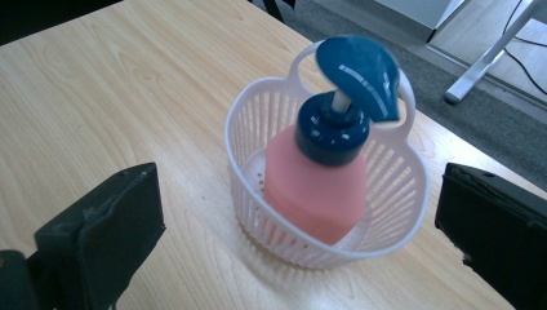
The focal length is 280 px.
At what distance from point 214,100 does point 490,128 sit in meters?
1.219

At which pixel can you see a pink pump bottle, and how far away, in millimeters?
(316, 185), 156 millimeters

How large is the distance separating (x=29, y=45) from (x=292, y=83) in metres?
0.361

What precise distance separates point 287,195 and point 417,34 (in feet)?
5.000

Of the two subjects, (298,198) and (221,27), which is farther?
(221,27)

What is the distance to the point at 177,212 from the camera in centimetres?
24.6

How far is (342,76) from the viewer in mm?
101

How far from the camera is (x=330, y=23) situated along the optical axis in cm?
142.0

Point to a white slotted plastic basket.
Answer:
(252, 213)

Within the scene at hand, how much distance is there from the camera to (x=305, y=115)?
0.142 metres

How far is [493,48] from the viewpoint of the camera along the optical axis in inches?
47.95

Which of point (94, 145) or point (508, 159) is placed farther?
point (508, 159)

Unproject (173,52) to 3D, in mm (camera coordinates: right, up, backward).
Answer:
(-127, 131, -357)

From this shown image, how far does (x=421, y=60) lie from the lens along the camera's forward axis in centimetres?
130.0

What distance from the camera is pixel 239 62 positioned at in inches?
13.93

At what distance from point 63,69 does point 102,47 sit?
0.175 feet

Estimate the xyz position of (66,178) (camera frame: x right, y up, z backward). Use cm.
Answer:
(-19.1, -2.2, -25.7)

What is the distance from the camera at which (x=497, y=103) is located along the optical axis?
1178mm

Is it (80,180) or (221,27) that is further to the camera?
(221,27)
